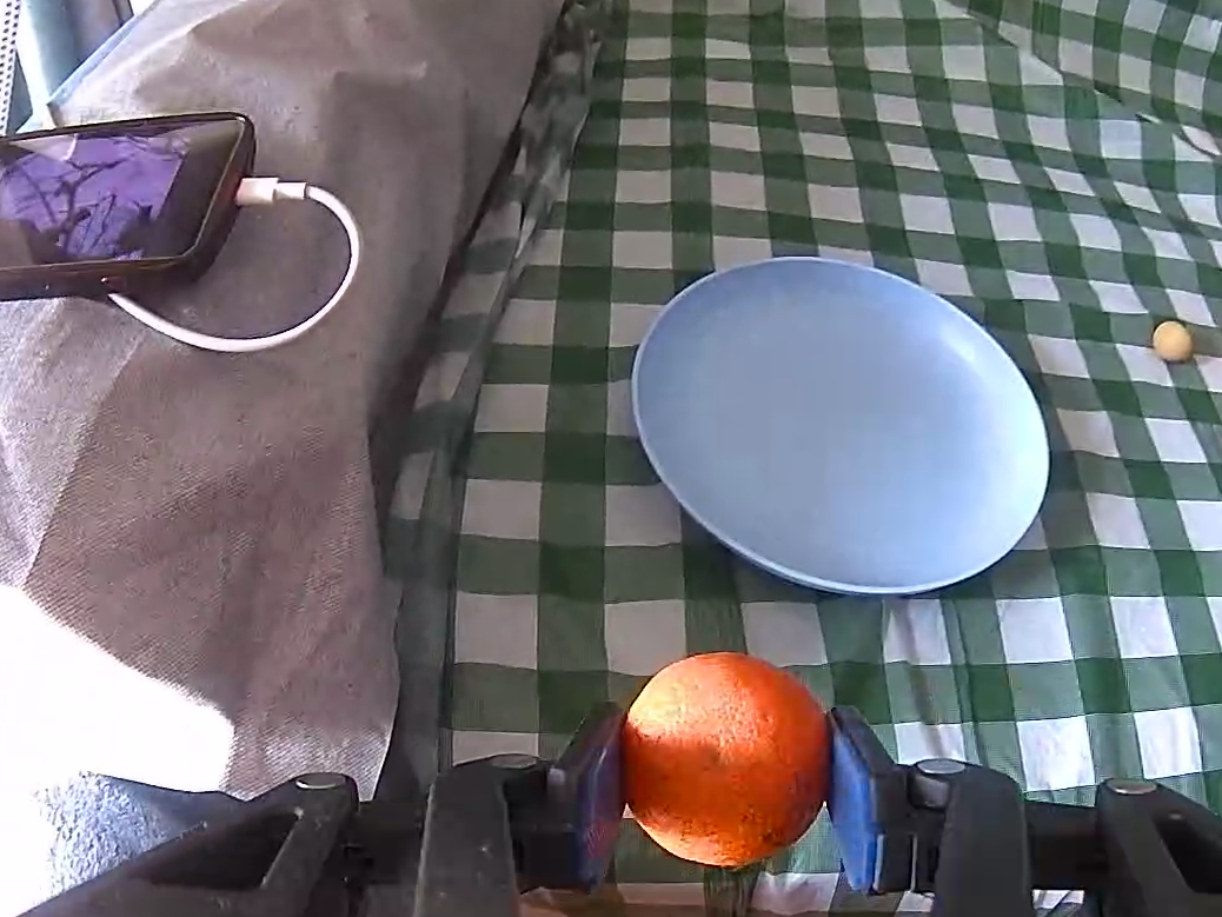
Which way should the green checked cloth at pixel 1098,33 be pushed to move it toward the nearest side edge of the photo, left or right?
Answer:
right
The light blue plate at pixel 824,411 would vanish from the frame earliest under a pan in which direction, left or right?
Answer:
left
